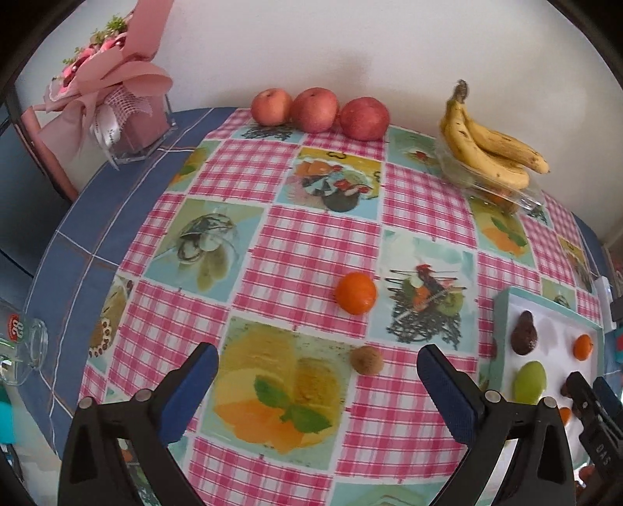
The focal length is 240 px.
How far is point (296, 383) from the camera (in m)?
0.179
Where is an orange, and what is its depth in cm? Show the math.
Position in the image: (355, 290)
Opposite edges: (346, 311), (366, 274)
Apparent span = sqrt((366 - 346)^2 + (311 - 274)^2) = 42 px
Physical span: about 3.4 cm
Depth = focal length * physical span / apparent span = 240 * 3.4 / 42 = 19.4 cm
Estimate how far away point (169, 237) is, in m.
0.238
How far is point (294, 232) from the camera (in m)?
0.241
